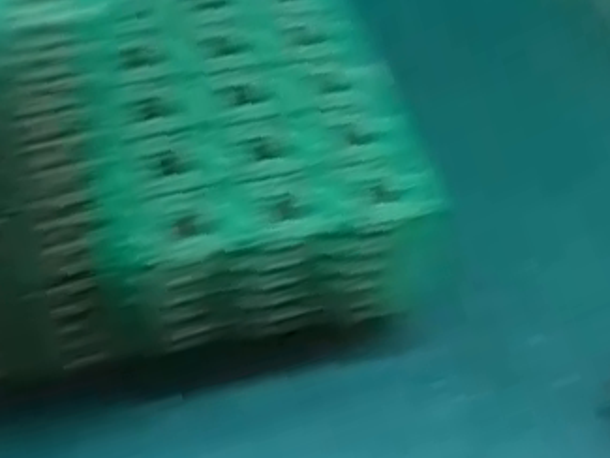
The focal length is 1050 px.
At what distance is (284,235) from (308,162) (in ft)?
0.116

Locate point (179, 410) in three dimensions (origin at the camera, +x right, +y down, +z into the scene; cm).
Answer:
(-5.5, 7.8, 45.0)

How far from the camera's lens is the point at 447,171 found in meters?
0.613

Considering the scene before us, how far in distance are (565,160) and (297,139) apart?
0.701 feet

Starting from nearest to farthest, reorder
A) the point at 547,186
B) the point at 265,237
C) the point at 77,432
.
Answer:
1. the point at 265,237
2. the point at 77,432
3. the point at 547,186

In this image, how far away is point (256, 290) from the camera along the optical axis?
41.8 centimetres

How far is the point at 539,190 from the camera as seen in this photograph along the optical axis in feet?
1.923

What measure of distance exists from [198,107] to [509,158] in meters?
0.228

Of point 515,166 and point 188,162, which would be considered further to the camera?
point 515,166

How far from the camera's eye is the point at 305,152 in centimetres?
42.3

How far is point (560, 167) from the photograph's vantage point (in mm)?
585

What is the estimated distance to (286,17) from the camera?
18.92 inches

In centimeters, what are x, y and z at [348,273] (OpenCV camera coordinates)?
(1.7, 1.8, 42.9)

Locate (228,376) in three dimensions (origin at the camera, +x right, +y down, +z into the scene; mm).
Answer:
(-33, 63, 448)

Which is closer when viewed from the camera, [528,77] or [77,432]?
[77,432]

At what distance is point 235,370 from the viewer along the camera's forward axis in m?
0.448

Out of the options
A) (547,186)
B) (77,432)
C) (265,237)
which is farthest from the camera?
(547,186)

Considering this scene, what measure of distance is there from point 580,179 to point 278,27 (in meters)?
0.199

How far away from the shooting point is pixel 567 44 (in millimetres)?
620

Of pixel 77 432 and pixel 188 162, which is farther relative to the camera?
pixel 77 432

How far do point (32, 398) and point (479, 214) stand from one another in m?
0.271

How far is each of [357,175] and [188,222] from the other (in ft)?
0.231

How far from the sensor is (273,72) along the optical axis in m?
0.456
